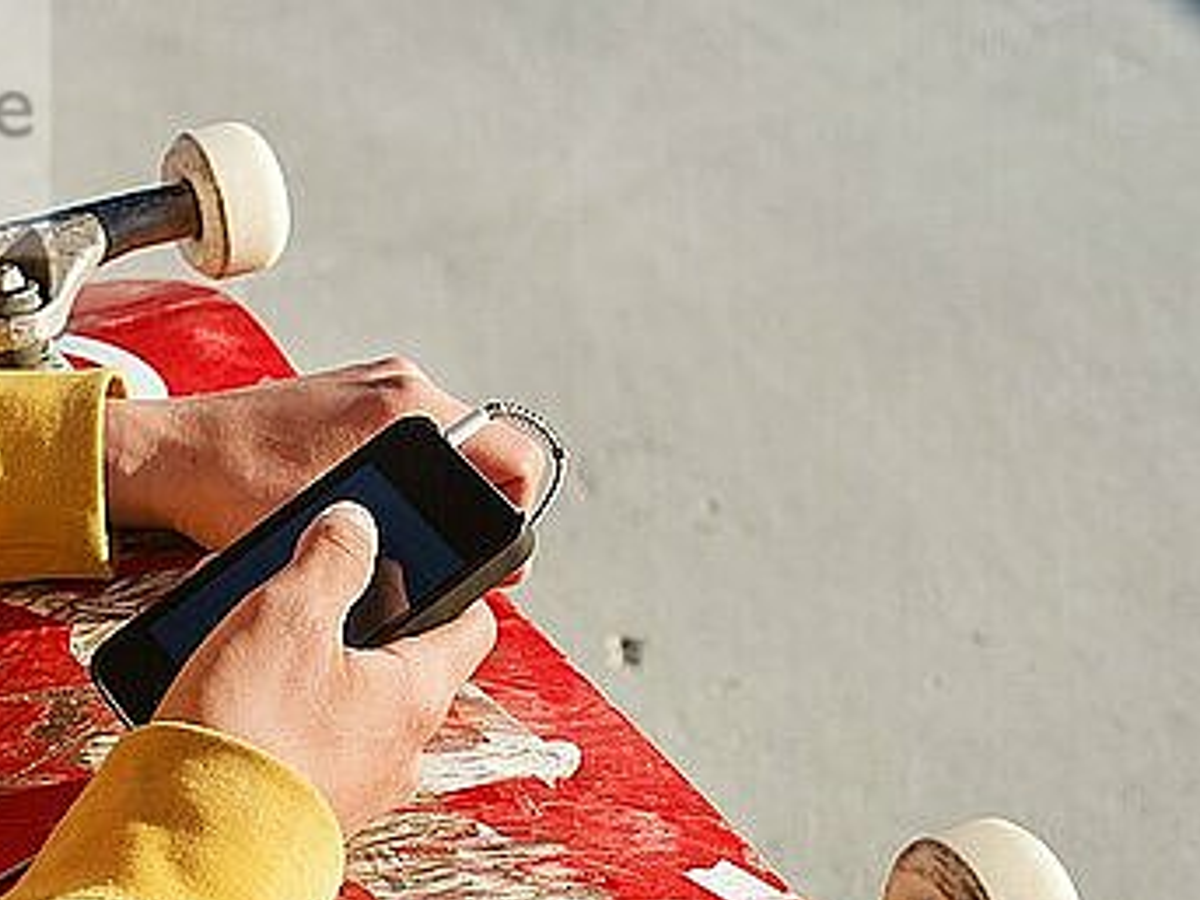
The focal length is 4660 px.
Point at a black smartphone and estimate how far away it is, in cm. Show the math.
Location: (404, 583)
Edge pixels: (92, 667), (502, 495)
Size in pixels = √((502 − 92)² + (667 − 495)²) = 445 px
Real size ≈ 11.2 cm
Distance from the camera = focal length × real size ÷ size in pixels = 4660 × 11.2 ÷ 445 = 117.3 cm
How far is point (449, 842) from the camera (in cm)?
116.6
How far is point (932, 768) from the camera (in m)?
1.722
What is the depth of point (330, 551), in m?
1.127
